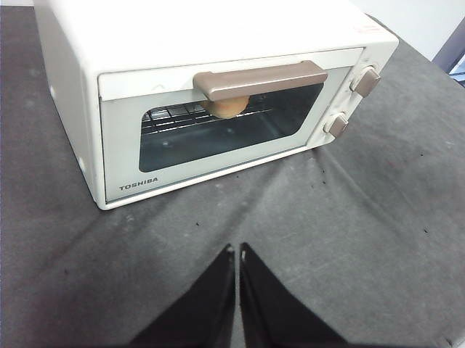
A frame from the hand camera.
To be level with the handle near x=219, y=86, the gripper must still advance 15.7 cm.
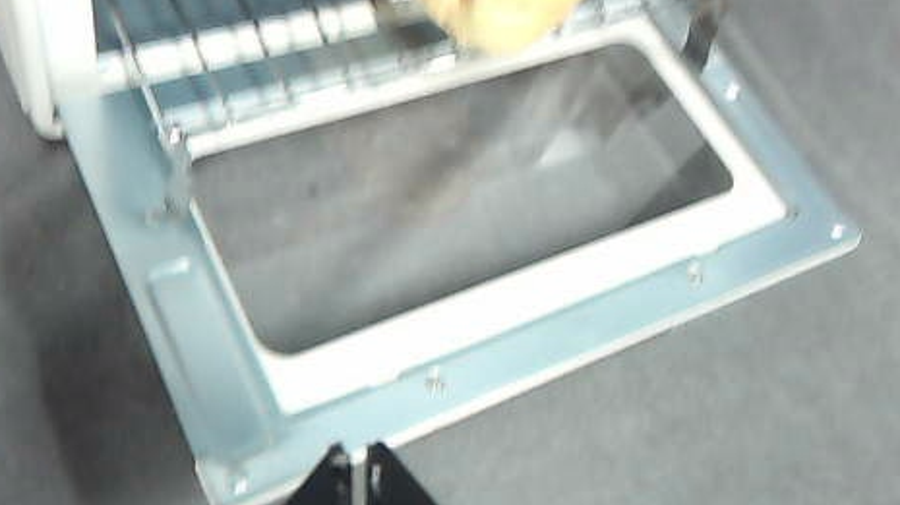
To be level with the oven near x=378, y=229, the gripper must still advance 24.6 cm.
